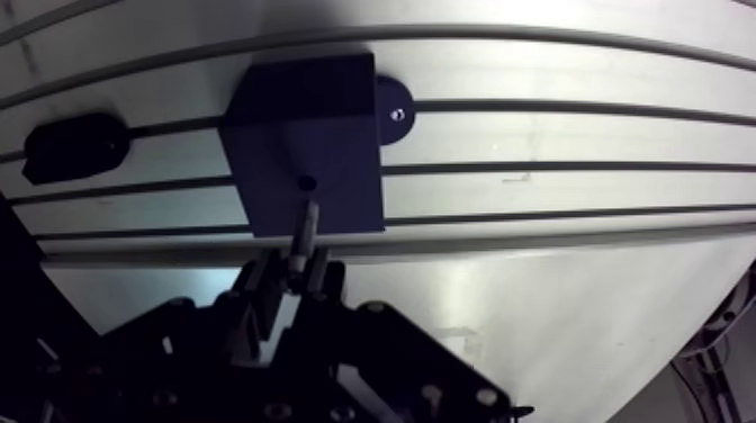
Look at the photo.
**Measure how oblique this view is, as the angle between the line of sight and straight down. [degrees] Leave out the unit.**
41

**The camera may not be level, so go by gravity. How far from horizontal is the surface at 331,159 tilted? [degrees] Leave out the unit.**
1

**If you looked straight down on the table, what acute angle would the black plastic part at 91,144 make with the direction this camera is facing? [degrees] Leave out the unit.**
90

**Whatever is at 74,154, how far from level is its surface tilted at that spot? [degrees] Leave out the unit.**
16

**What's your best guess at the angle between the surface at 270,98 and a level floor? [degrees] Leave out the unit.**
87

